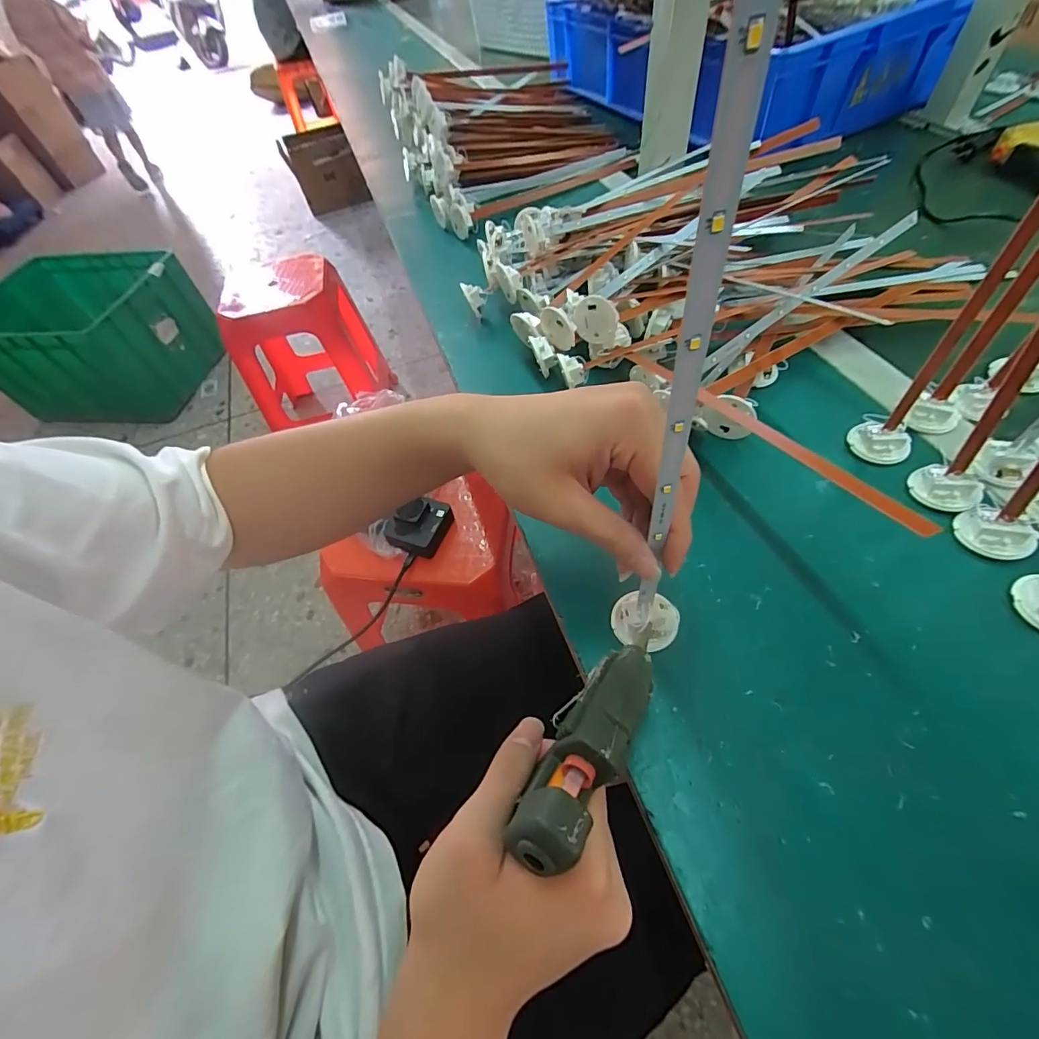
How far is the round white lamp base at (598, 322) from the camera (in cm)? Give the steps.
Edge pixels: (600, 296), (600, 349)
Real span ≈ 4.5 cm
Apparent span = 349 - 296 = 53 px
Focal length ≈ 470 px
Depth = focal length * real span / apparent span = 470 * 4.5 / 53 = 39.9 cm
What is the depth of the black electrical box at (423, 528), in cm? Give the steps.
Edge pixels: (439, 501), (410, 555)
Real span ≈ 8.8 cm
Apparent span = sqrt((439 - 410)^2 + (555 - 501)^2) = 61 px
Depth = focal length * real span / apparent span = 470 * 8.8 / 61 = 67.8 cm
